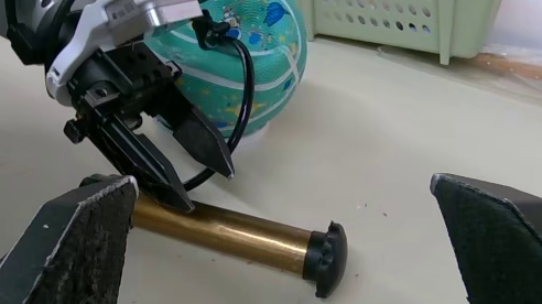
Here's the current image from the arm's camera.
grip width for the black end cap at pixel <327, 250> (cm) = 2.5
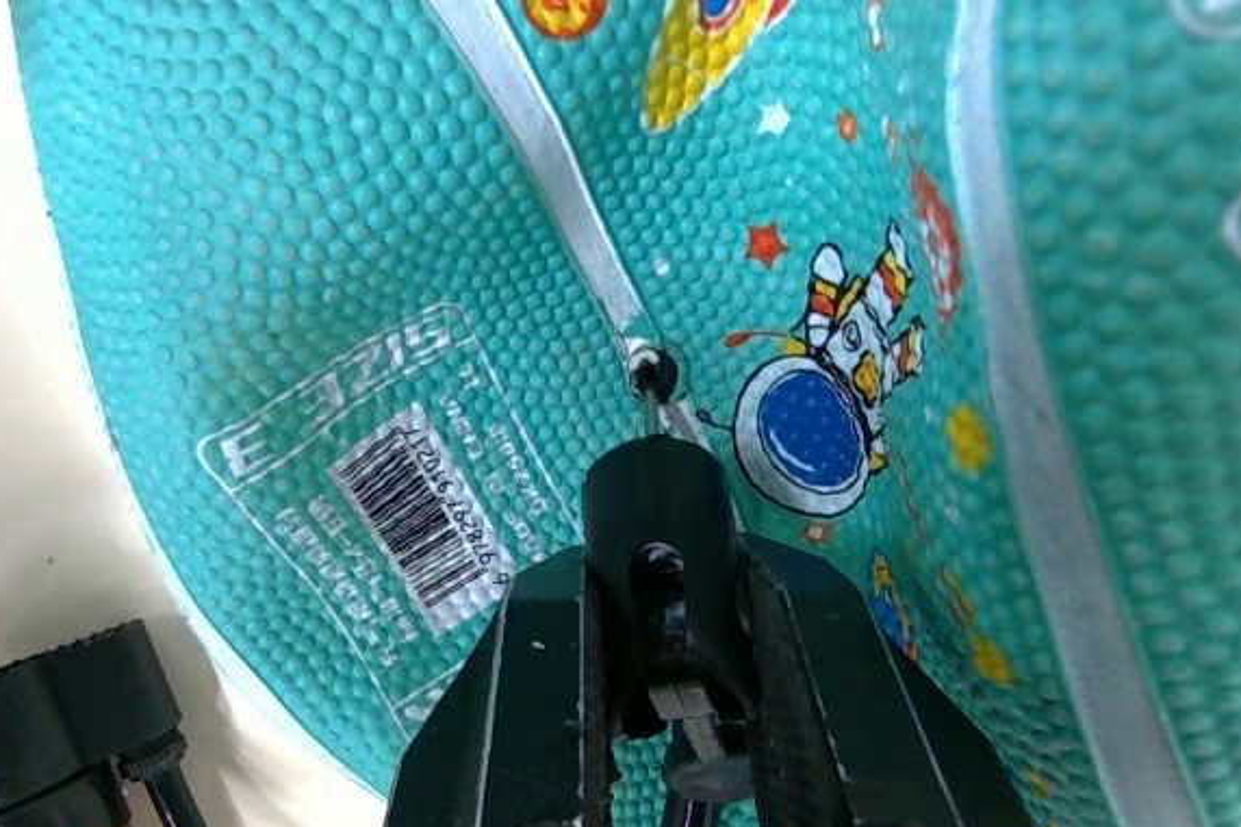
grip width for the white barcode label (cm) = 1.4
